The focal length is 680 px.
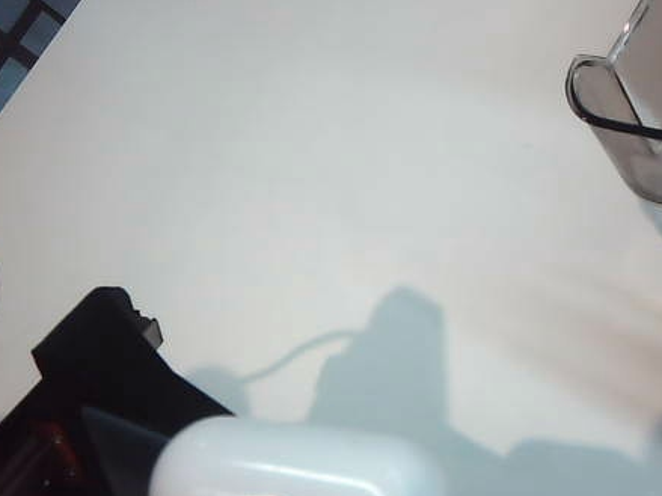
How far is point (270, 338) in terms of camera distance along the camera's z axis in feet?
1.07

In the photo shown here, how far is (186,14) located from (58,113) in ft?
0.49

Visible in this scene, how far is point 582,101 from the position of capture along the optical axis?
0.532 ft

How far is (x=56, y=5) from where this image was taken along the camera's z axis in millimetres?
2821

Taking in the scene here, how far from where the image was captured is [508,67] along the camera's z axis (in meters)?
0.32

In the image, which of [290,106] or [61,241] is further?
[61,241]

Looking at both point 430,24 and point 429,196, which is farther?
point 430,24

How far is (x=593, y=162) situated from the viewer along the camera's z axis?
26.4 cm

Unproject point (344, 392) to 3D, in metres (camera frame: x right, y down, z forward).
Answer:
(0.006, 0.060, 0.283)

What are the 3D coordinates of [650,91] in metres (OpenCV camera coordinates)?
(0.082, -0.040, 0.175)

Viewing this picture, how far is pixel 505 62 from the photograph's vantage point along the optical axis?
31.8 centimetres

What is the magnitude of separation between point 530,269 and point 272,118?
208 mm

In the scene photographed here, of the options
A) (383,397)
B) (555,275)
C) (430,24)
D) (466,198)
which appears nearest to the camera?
(555,275)

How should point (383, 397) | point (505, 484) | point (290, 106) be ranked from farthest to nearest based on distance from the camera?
point (290, 106)
point (383, 397)
point (505, 484)

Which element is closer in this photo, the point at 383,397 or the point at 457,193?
the point at 383,397

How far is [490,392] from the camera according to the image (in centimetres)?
24.3

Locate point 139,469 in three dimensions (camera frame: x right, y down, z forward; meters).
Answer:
(-0.042, 0.049, 0.154)

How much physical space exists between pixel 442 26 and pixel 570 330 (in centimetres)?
18.9

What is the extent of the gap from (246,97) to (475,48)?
16.2 centimetres

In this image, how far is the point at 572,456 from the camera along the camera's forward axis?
0.22 m

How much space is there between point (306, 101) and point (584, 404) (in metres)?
0.24

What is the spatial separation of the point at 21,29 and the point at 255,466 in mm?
3057

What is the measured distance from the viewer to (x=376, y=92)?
1.195 ft
